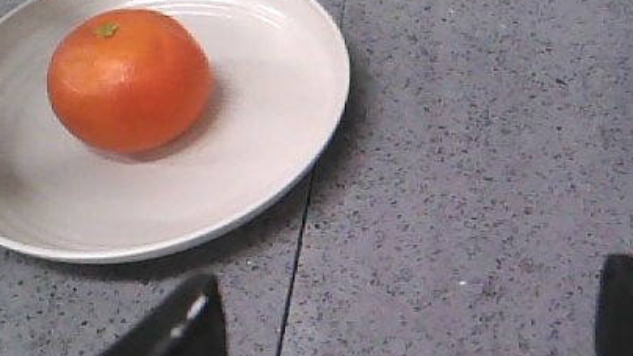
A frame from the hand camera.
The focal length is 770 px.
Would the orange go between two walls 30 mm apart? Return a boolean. false
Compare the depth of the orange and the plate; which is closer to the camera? orange
